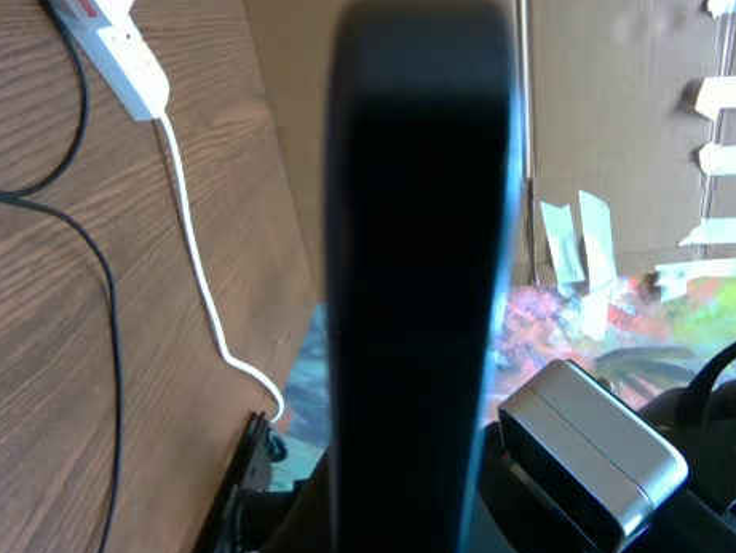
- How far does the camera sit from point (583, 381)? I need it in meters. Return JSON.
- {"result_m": 0.141}
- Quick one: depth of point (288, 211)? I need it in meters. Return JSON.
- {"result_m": 0.946}
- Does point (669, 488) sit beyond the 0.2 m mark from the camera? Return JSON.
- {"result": false}
